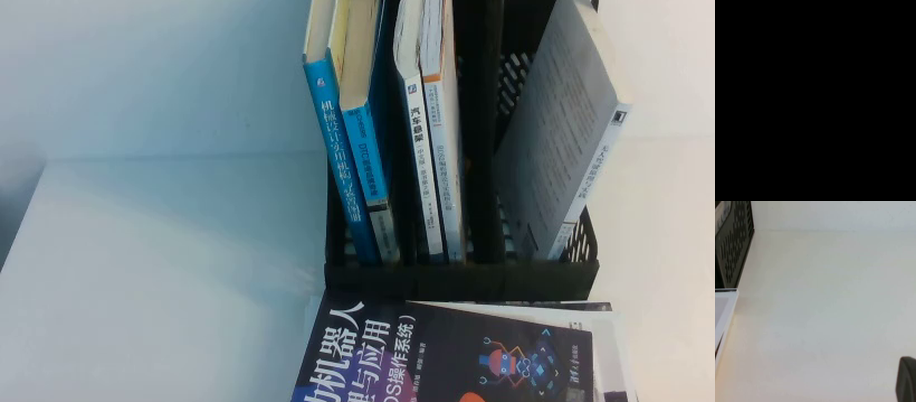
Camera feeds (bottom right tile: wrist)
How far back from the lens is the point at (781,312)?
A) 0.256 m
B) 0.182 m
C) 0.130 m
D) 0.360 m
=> D
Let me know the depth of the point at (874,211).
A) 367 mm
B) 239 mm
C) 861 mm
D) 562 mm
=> D
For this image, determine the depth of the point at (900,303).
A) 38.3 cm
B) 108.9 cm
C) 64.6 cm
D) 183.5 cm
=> A
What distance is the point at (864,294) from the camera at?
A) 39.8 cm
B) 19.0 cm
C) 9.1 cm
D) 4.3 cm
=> A
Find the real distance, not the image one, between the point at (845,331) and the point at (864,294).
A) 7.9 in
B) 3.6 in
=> B
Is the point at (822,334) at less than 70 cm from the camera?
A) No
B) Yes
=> B
